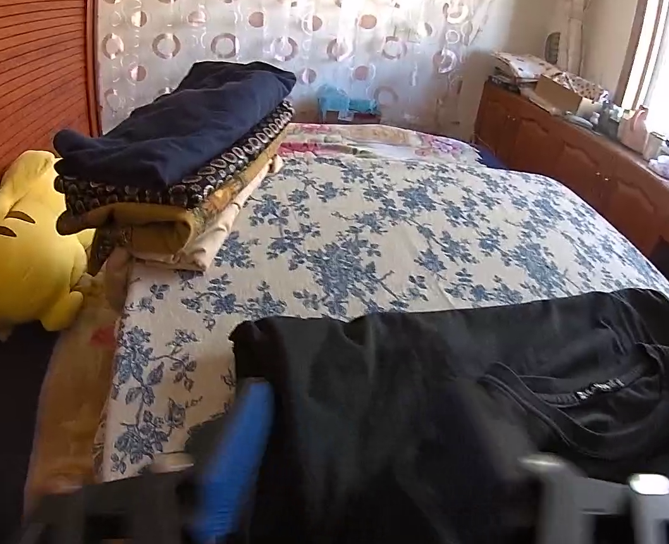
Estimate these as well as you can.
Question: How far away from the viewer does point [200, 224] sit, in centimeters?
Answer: roughly 30 cm

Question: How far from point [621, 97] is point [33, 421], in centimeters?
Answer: roughly 254 cm

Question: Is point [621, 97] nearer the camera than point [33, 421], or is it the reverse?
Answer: point [33, 421]

